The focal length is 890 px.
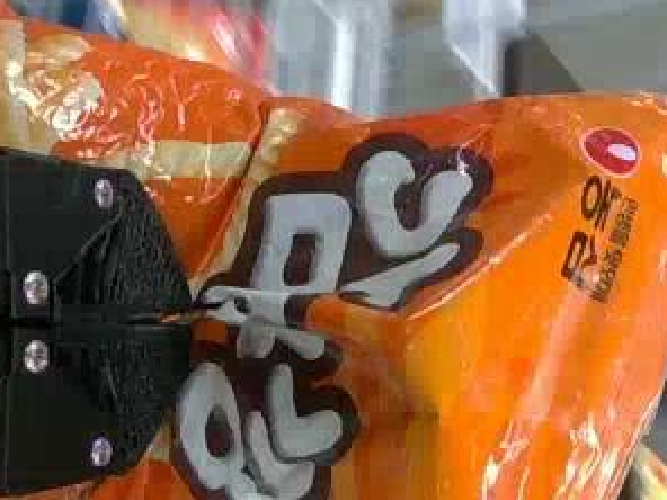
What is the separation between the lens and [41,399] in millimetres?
150

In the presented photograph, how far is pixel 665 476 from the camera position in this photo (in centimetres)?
121.1

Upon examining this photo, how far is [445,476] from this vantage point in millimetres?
146

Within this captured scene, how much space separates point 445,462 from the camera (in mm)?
146

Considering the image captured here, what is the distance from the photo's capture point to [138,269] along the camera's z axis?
0.168 metres

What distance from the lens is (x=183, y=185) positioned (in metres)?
0.199

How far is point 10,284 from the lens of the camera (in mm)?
144
